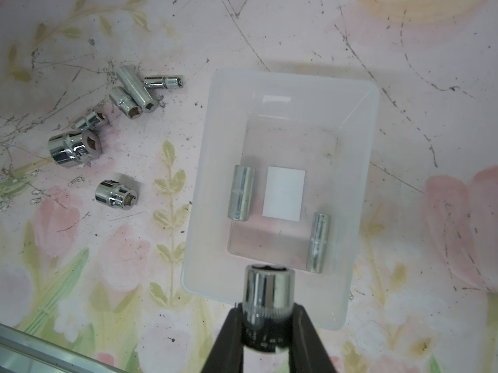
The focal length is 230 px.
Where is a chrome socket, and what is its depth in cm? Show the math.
Location: (113, 194)
Opposite edges: (111, 207), (121, 184)
Size in the image = sqrt((121 - 111)^2 + (207 - 184)^2) = 25 px
Actual size ≈ 2.3 cm
Depth = focal length * actual size / size in the image = 230 * 2.3 / 25 = 21.2 cm
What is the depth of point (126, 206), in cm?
22.8
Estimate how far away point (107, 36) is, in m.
0.253
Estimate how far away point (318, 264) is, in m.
0.197
